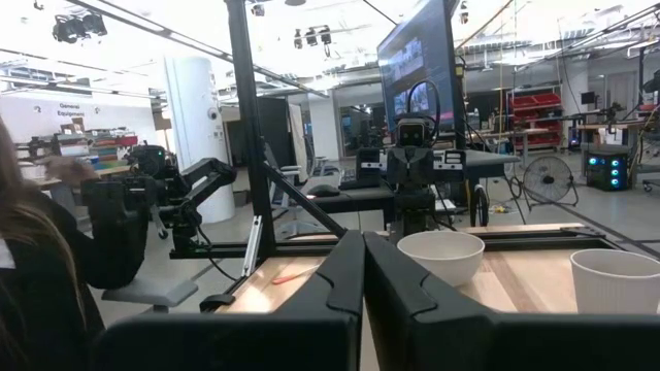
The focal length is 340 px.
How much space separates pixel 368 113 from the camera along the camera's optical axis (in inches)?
196.83

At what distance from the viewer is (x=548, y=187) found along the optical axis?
373.2cm

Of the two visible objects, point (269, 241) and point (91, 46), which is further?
point (91, 46)

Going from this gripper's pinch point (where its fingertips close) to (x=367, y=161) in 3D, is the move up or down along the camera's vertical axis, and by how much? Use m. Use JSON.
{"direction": "up", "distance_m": 0.067}

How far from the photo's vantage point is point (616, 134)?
13.646ft

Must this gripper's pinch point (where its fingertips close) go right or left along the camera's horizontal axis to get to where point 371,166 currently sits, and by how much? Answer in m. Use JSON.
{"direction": "right", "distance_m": 0.065}

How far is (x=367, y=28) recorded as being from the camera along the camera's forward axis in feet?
16.07

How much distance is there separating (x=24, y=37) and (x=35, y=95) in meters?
0.62

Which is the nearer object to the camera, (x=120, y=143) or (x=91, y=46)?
(x=91, y=46)

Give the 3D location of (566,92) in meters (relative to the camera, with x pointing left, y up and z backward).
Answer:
(-3.453, 1.395, -4.857)

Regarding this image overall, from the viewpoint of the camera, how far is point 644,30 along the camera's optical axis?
4741 mm

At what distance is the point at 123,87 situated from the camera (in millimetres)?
4592

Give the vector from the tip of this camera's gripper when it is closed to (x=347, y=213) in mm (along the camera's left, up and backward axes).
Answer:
(-47, -74, -1069)

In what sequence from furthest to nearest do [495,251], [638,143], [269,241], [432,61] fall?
[638,143]
[432,61]
[269,241]
[495,251]

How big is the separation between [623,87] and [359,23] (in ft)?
12.49

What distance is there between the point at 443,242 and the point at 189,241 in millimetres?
638

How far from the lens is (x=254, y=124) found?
0.79 meters

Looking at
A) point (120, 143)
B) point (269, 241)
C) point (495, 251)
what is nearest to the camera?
point (495, 251)

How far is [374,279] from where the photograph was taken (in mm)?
85

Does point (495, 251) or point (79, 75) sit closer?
point (495, 251)

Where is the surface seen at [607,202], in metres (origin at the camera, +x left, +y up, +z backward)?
(-3.066, -0.166, -3.669)

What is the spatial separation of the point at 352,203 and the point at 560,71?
5.28 meters

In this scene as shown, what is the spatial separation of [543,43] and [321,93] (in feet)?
10.88

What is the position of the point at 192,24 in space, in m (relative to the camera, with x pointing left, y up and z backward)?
(1.684, 1.991, -4.053)

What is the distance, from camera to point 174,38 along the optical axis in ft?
13.56

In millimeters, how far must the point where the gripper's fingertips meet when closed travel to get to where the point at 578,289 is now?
413

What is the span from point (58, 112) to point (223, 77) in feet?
6.66
